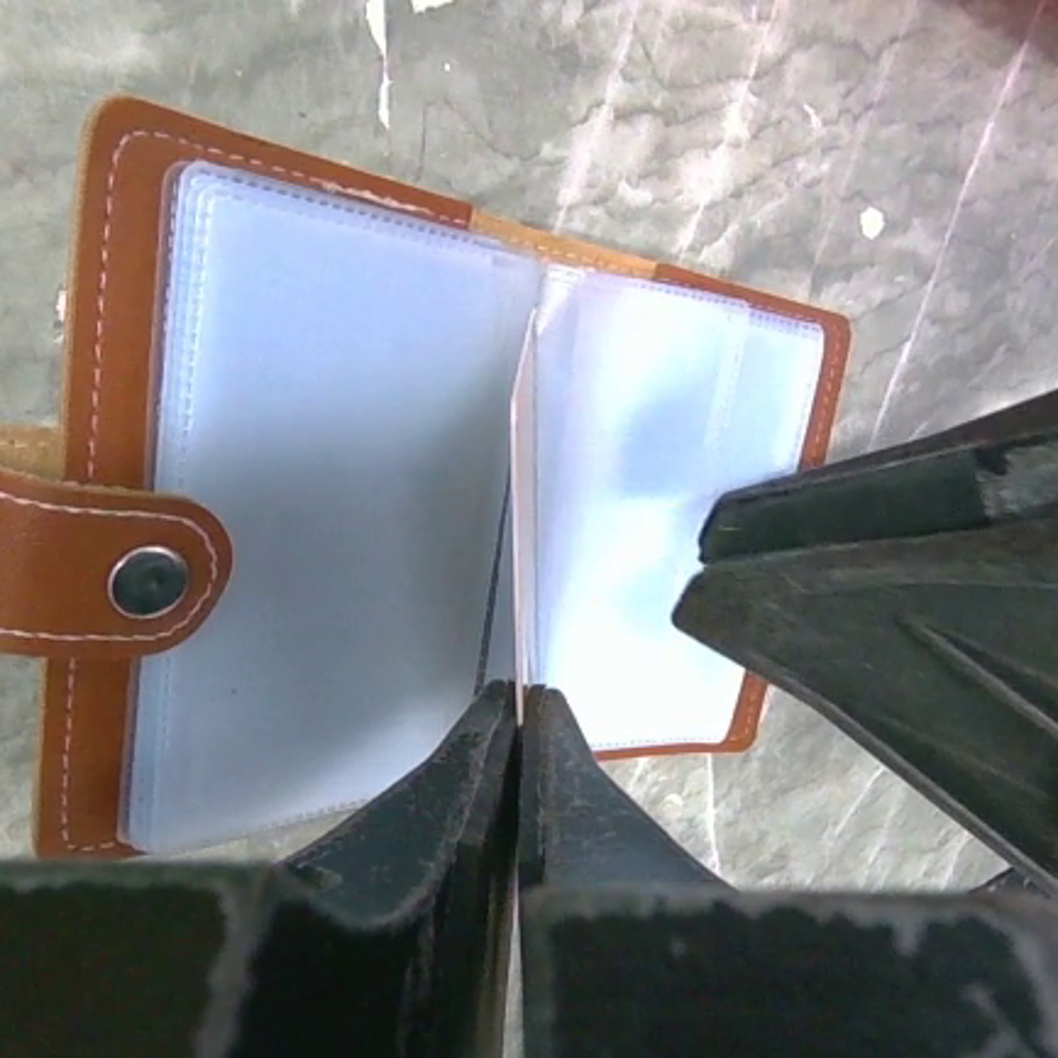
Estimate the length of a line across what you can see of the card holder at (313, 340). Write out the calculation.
Real size ≈ 10.4 cm
Opposite edges: (269, 823), (459, 204)
Apparent size = sqrt((459 - 269)^2 + (823 - 204)^2) = 648 px
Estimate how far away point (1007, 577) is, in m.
0.129
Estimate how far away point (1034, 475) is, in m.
0.150
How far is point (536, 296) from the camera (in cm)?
16.3
